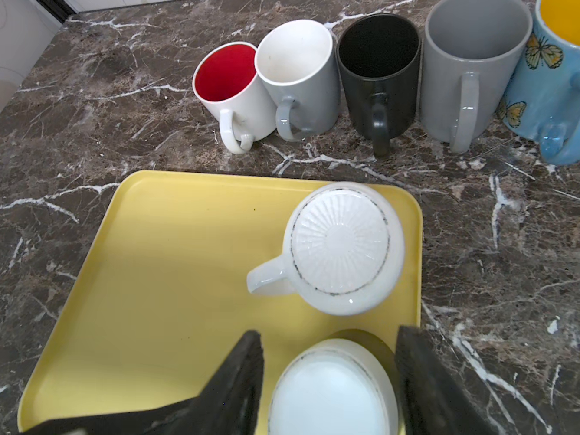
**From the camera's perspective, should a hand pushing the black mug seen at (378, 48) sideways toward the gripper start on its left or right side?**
right

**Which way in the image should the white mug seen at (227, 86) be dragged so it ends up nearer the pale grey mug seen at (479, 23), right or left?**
right

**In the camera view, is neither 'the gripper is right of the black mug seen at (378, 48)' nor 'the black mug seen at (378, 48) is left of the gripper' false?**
no

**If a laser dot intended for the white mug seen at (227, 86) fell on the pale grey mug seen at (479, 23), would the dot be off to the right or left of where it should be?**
right

